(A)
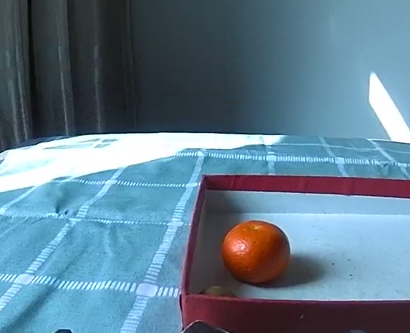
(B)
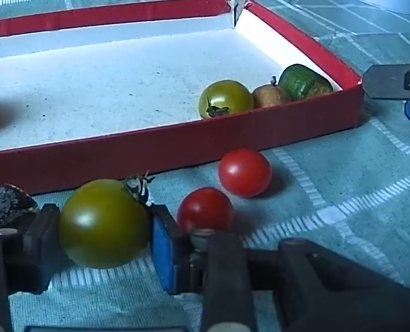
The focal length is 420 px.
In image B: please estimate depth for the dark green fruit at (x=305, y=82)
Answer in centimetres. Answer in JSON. {"result_cm": 27.4}
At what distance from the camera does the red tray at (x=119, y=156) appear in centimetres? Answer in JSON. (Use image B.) {"result_cm": 20.5}
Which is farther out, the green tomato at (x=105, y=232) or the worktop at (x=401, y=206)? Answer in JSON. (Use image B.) {"result": "worktop"}
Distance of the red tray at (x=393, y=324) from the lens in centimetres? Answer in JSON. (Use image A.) {"result_cm": 18.8}
